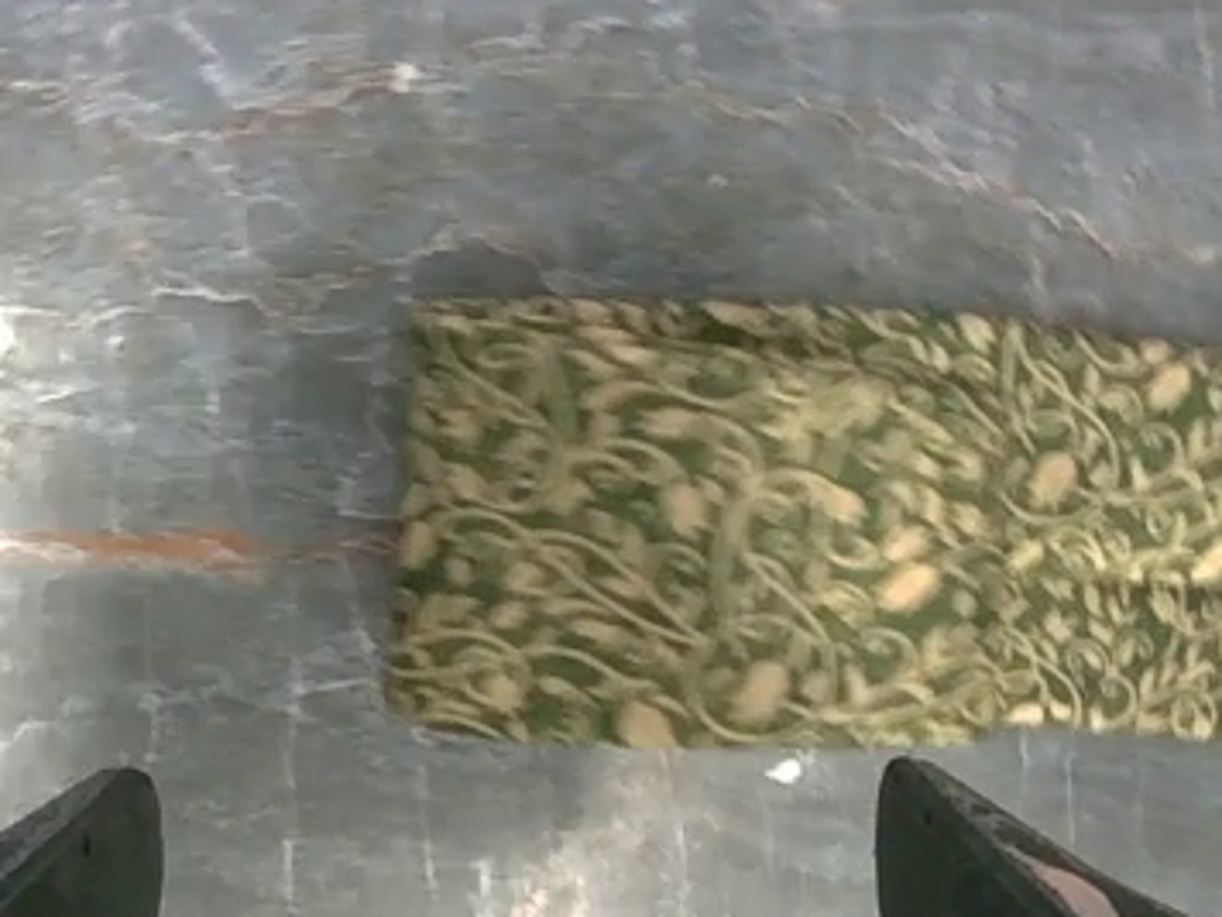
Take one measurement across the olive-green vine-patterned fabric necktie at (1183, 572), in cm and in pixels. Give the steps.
Physical size: about 5.6 cm
Opposite edges: (1175, 737), (1194, 353)
Apparent size = sqrt((1194 - 1175)^2 + (737 - 353)^2) = 384 px
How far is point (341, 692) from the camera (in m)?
0.197
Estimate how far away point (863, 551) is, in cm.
16.4
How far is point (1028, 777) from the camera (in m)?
0.219
